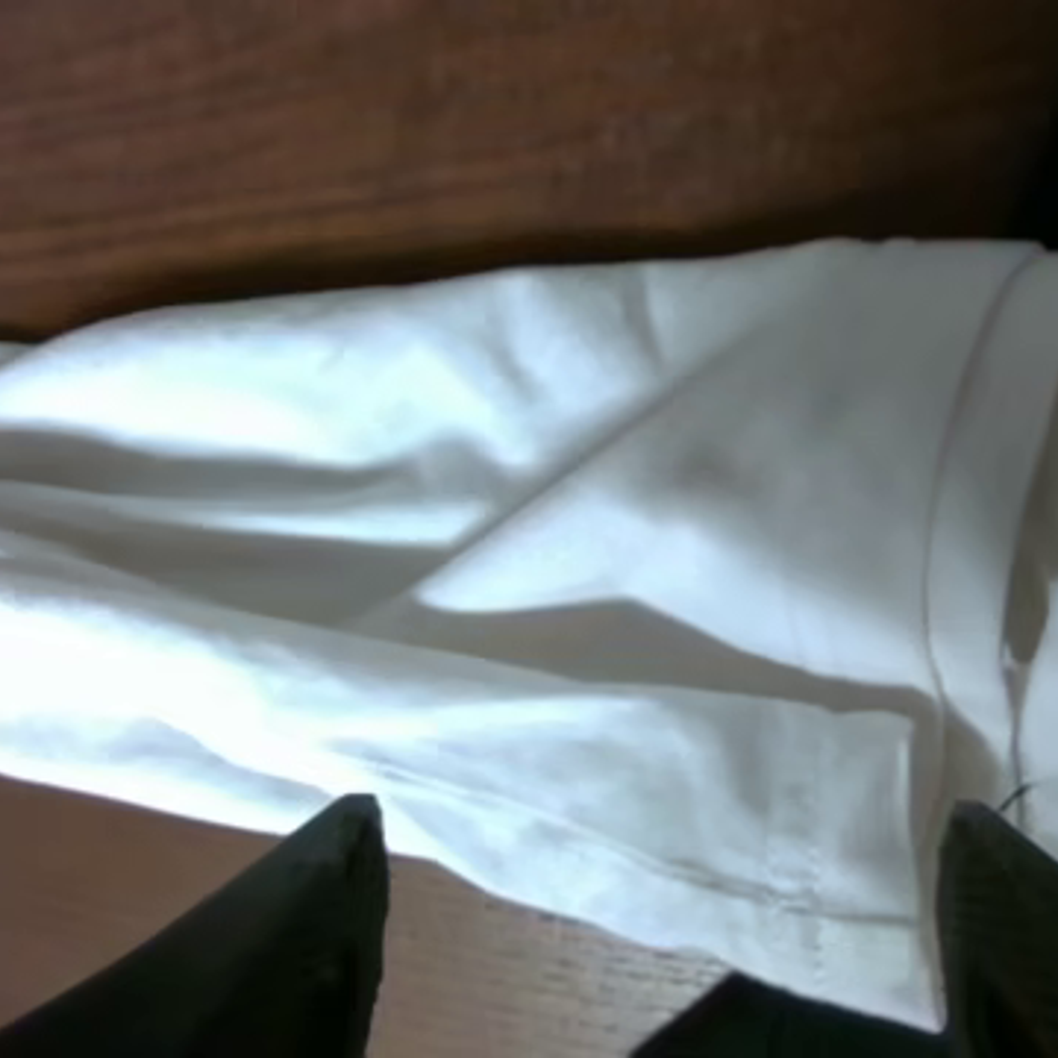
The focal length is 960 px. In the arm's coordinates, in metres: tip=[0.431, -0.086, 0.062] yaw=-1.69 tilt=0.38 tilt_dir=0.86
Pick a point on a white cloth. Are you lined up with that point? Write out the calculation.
White cloth: pixel (598, 556)
Going straight down, the gripper lands at: (784, 669)
Offset right in the picture ≈ -0.031 m
Offset up in the picture ≈ 0.015 m
Picture right, in the arm's axes = (cos(yaw), sin(yaw)) = (cos(-1.69), sin(-1.69)) = (-0.119, -0.993)
Picture up, in the arm's axes = (-sin(yaw), cos(yaw)) = (0.993, -0.119)
Move = offset right * picture right + offset up * picture up = -0.031 * (-0.119, -0.993) + 0.015 * (0.993, -0.119) = (0.019, 0.029) m
Goal = tip + move = (0.431, -0.086) + (0.019, 0.029) = (0.450, -0.057) m
Distance to move = sqrt(0.019^2 + 0.029^2) = 0.035 m
Lined up (within 0.02 m)? 0.035 >= 0.02, so no
